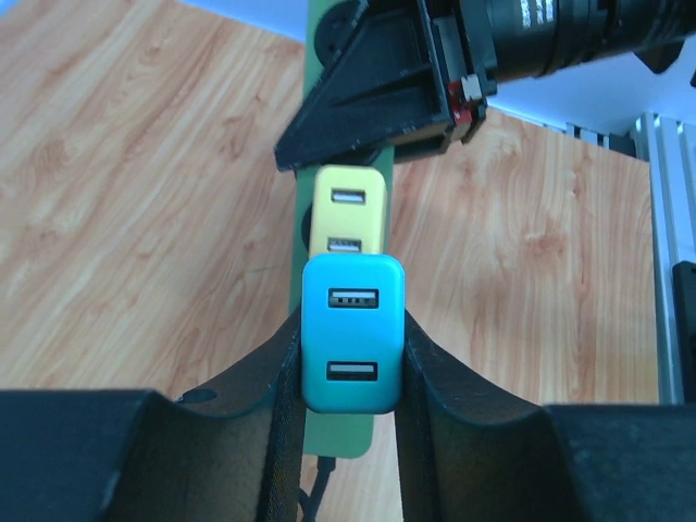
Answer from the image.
The distance between the lens and the point at [574, 349] is 0.361 metres.
Between the point at [318, 97] and the point at [342, 208], the one more in the foreground is the point at [342, 208].
Of the point at [656, 128] and the point at [663, 47], the more remote from the camera is the point at [656, 128].
The camera sees the point at [562, 164] at a depth of 0.457 metres.
